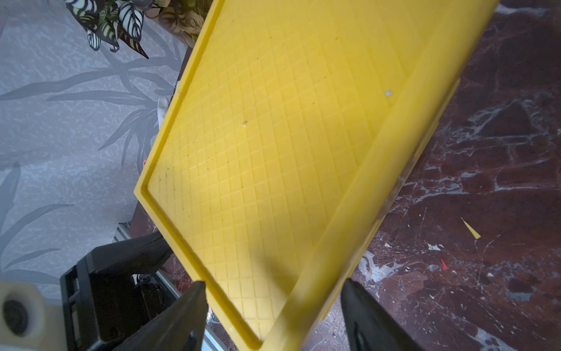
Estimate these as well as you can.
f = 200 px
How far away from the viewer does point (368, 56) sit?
About 3.9in
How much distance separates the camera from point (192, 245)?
About 5.6in
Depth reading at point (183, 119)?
About 6.9in
